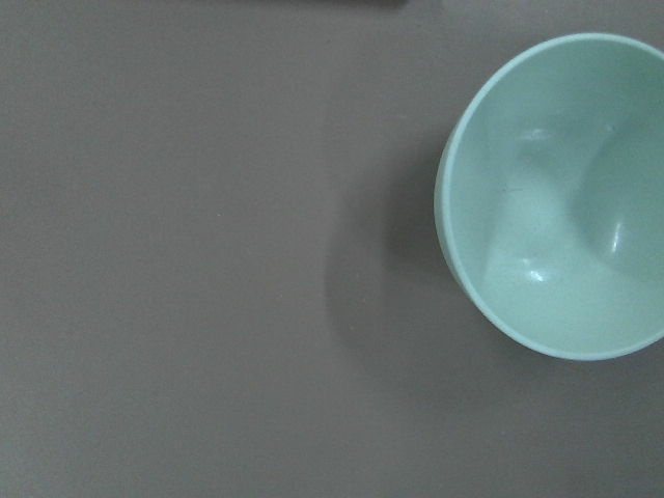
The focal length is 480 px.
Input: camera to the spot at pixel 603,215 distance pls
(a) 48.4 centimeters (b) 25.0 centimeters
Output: b
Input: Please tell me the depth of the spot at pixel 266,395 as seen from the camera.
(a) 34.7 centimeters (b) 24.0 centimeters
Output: b
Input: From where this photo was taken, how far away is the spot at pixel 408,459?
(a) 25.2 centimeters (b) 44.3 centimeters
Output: a
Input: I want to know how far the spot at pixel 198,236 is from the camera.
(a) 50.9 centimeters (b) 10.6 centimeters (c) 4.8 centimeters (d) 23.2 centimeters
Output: d
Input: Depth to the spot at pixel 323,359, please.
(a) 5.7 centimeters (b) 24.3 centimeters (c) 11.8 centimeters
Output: b
